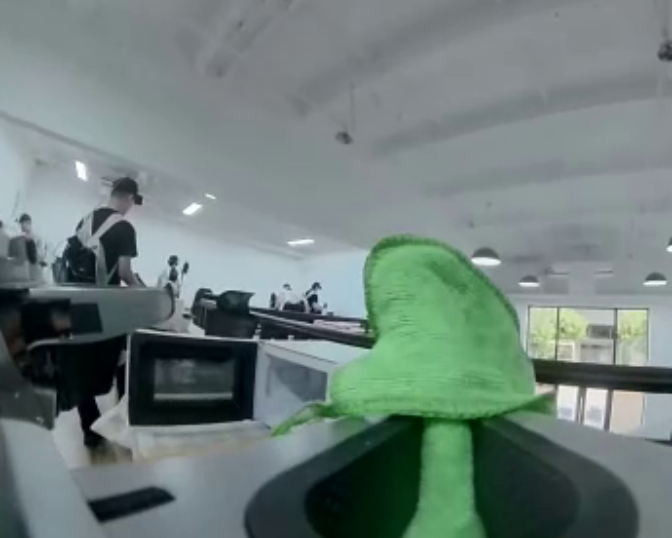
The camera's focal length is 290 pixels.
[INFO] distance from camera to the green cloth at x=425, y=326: 11 centimeters
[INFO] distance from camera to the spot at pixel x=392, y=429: 9 centimeters
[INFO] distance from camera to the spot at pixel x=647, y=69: 132 centimeters
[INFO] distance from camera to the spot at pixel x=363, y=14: 213 centimeters
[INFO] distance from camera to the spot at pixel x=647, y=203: 273 centimeters
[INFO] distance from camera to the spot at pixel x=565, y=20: 143 centimeters
